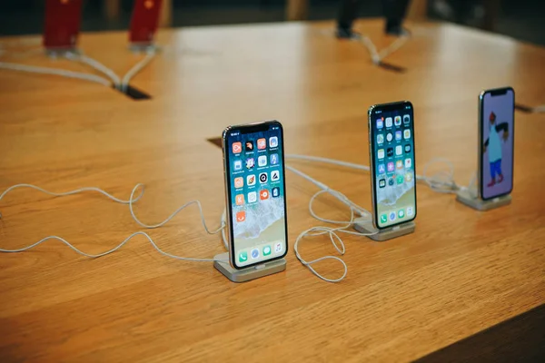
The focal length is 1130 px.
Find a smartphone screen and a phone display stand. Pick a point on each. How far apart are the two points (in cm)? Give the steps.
Smartphone screen: pixel (254, 193), depth ≈ 113.0 cm
Phone display stand: pixel (249, 270), depth ≈ 113.6 cm
Difference in the image plane ≈ 7.8 cm
Depth difference = 113.6 - 113.0 = 0.6 cm
Straight-line distance = √(difference in the image plane² + depth difference²) = √(7.8² + 0.6²) = 7.8 cm
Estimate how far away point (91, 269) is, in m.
1.137
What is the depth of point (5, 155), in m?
1.413
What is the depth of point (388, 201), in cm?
122.6
